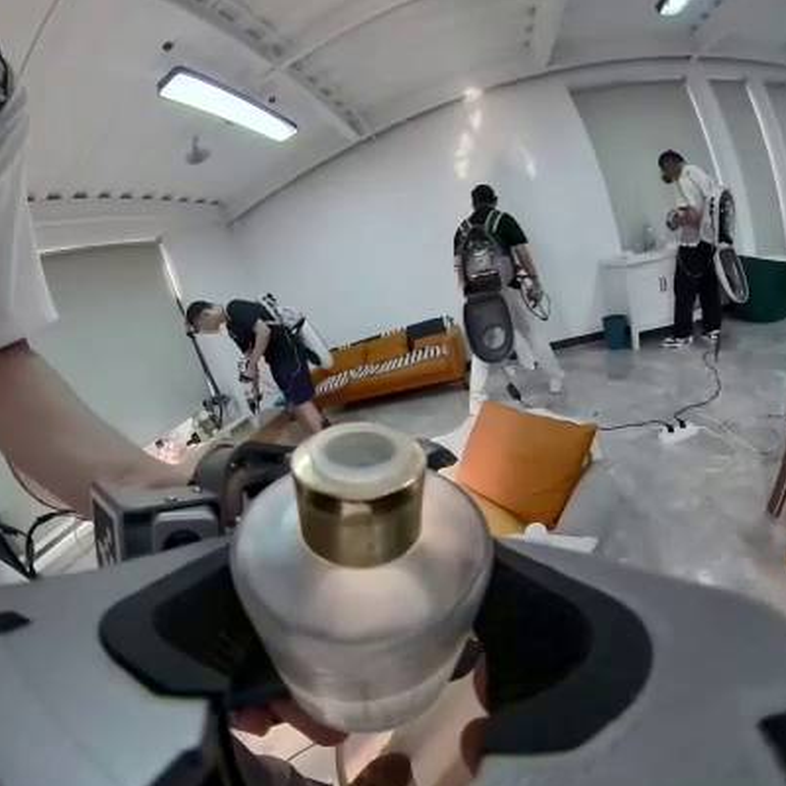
**Question:** How far does the container seen at (360, 596) lie from the point of view of this shot?
**Answer:** Approximately 5.9 cm.

**Question:** Measure the width of the shiny brass-coloured metal collar seen at (360, 505) from the image.
**Answer:** Approximately 2.7 cm.

**Question:** What's the distance from my viewpoint to the shiny brass-coloured metal collar seen at (360, 505)?
**Answer:** Approximately 5.8 cm.

